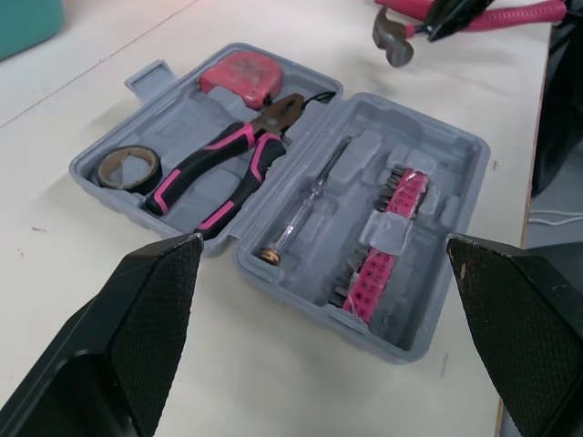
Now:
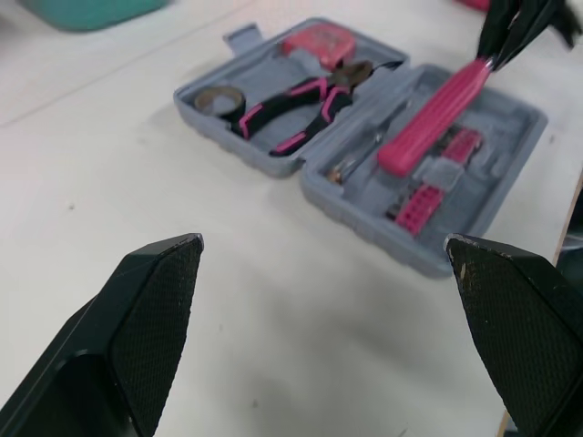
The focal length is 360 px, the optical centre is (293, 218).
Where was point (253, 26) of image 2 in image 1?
[161, 65]
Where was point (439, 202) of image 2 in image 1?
[391, 270]
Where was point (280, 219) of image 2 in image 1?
[214, 315]
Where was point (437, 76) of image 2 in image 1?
[373, 105]
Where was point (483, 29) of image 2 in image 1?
moved
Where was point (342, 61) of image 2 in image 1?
[269, 97]
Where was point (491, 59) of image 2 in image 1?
moved
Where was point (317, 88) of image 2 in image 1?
[243, 137]
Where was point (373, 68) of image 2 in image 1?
[305, 102]
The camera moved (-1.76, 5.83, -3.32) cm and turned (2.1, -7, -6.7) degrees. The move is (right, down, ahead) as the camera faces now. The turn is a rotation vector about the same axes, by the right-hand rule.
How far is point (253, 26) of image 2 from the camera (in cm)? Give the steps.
Same point in image 1: (161, 65)
Lens distortion: small
Without the rotation = (161, 65) rotated by (-2.1, 7, 6.7) degrees = (227, 74)
Disparity in y = 74 - 26 = 48 px
Pixels from centre = 74 - 218 = -144 px
Depth = (focal length · move down - pixels from centre · move ahead) / disparity = (360 · 5.83 - (-144) · (-3.32)) / 48 = (2098.8 - 478.08) / 48 = 1620.72 / 48 = 33.8 cm
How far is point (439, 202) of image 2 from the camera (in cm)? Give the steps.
Same point in image 1: (391, 270)
Lens distortion: small
Without the rotation = (391, 270) rotated by (-2.1, 7, 6.7) degrees = (433, 300)
Disparity in y = 300 - 202 = 98 px
Pixels from centre = 300 - 218 = 82 px
Depth = (focal length · move down - pixels from centre · move ahead) / disparity = (360 · 5.83 - 82 · (-3.32)) / 98 = (2098.8 - (-272.24)) / 98 = 2371.04 / 98 = 24.2 cm
